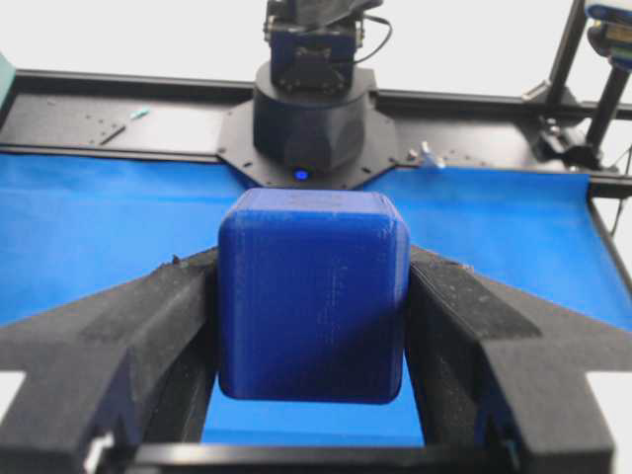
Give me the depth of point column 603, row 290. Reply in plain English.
Roughly 0.579 m.
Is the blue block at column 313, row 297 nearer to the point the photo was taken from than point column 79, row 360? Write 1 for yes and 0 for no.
0
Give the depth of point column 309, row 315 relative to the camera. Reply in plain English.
Point column 309, row 315 sits about 0.127 m away.
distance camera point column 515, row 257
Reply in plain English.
I'd say 0.605 m.
